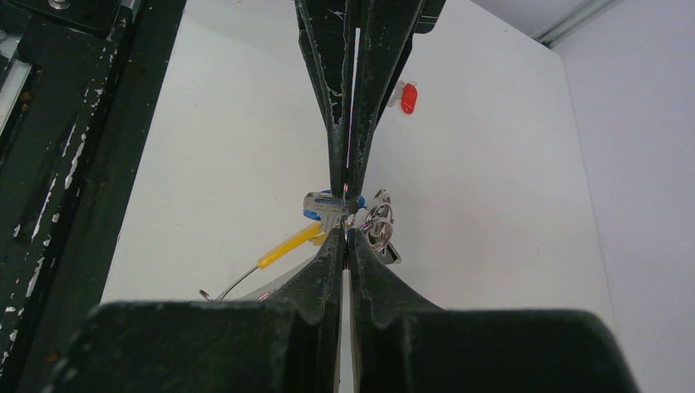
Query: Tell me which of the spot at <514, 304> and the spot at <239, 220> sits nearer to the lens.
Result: The spot at <239, 220>, by the look of it.
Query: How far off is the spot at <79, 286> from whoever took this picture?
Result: The spot at <79, 286> sits about 259 mm away.
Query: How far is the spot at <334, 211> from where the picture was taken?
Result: Looks like 153 mm.
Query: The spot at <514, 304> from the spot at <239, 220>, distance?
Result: 371 mm or so.
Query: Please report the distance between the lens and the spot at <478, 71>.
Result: I'd estimate 582 mm.
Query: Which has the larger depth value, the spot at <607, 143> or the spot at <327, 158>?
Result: The spot at <607, 143>.
